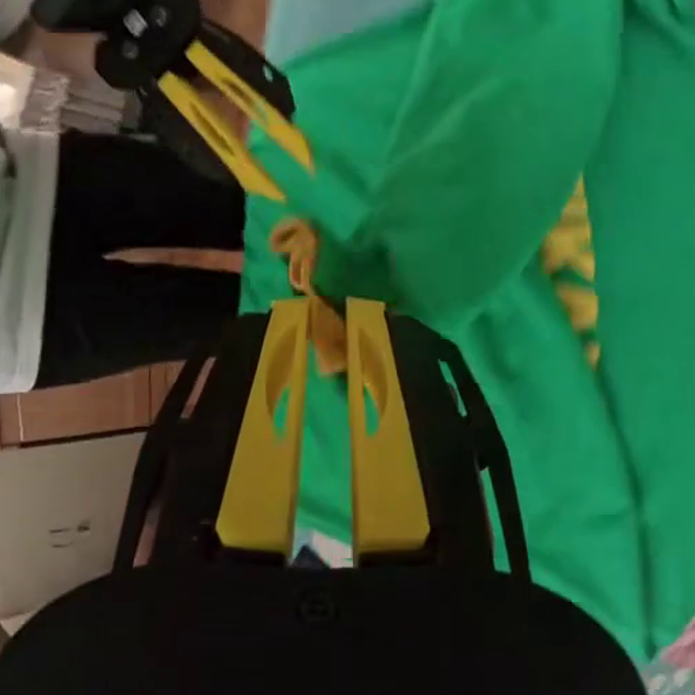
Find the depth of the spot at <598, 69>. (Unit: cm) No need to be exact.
20

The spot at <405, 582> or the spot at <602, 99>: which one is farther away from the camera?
spot at <602, 99>

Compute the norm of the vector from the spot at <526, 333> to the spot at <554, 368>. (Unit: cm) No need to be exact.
3

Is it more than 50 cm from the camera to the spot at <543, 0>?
no

